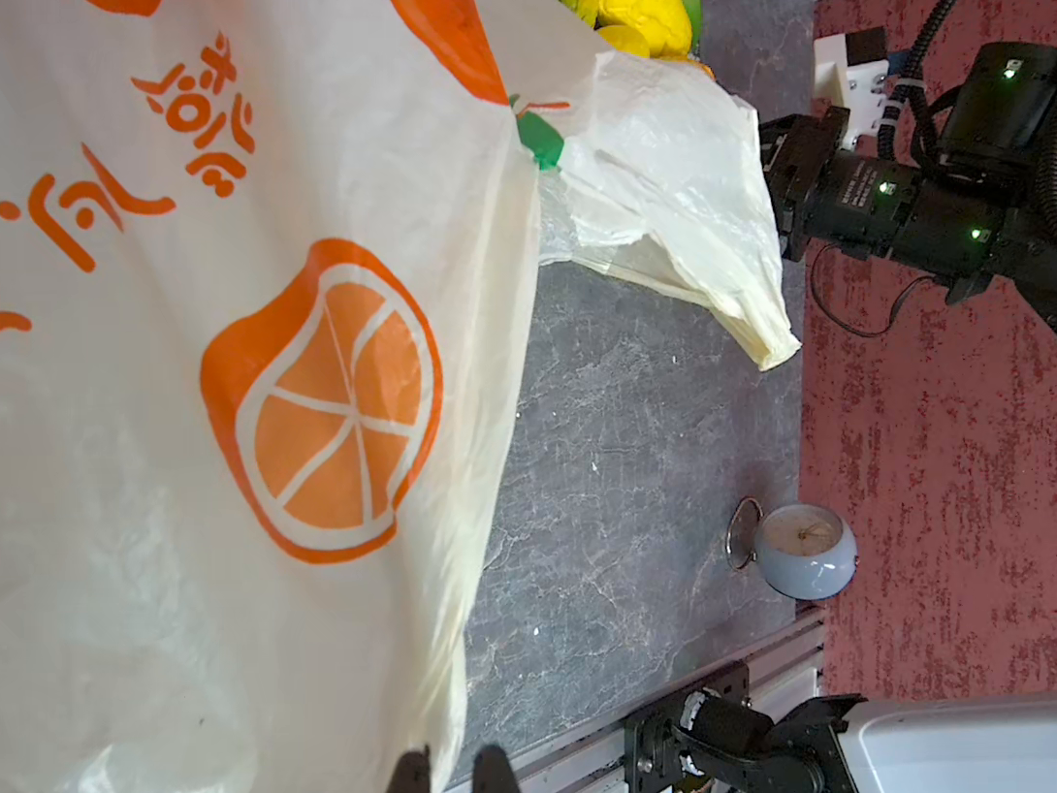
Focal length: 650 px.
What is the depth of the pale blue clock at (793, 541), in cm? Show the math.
True size: about 8.4 cm
Edge pixels: (788, 595), (797, 504)
Size in pixels = sqrt((797 - 788)^2 + (595 - 504)^2) = 91 px
Depth = focal length * true size / size in pixels = 650 * 8.4 / 91 = 60.0 cm
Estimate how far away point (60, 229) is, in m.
0.139
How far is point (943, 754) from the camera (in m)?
0.414
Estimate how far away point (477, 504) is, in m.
0.121
